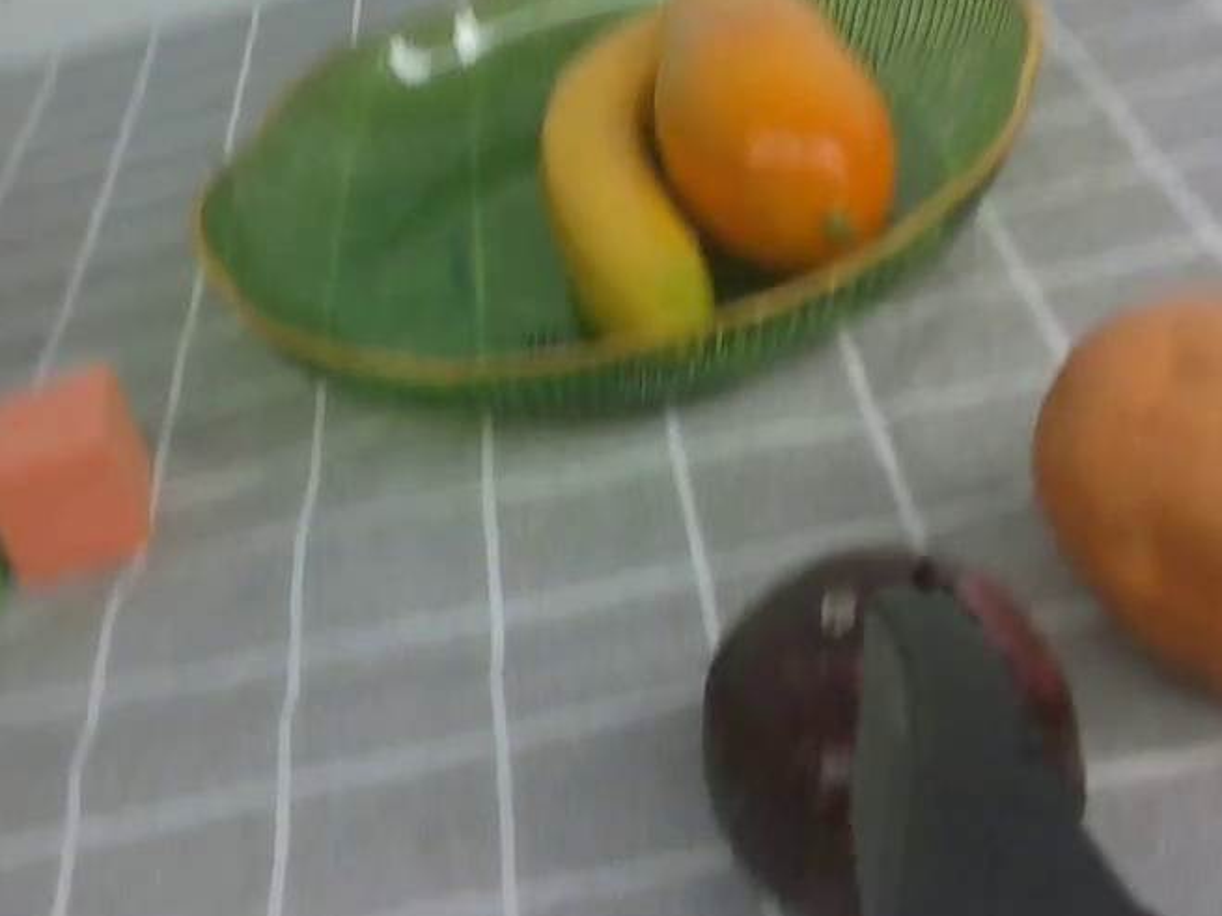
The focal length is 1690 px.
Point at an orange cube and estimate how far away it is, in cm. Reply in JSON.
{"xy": [64, 465], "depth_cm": 43.9}
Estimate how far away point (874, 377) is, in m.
0.428
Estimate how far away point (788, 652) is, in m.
0.289
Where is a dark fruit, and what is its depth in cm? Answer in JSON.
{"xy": [784, 676], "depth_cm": 28.6}
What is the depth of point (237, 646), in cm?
40.9
